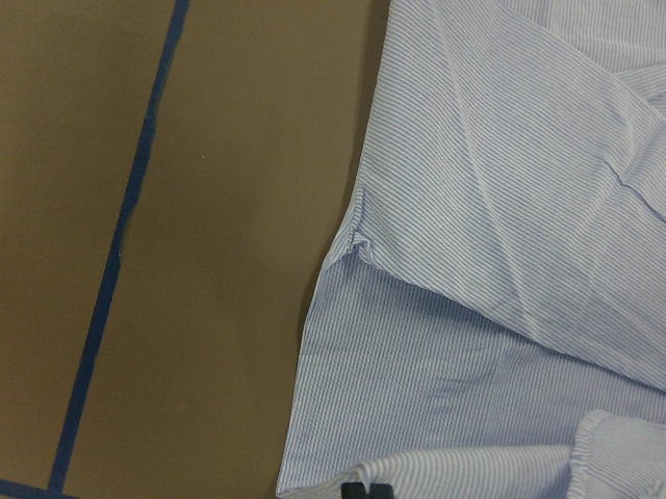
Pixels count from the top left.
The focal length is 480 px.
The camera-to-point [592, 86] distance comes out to 33.1 cm.
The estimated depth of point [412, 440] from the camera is 31.8 cm.
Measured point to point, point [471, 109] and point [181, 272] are 22.3 cm apart.
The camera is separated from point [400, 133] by 30.8 cm.
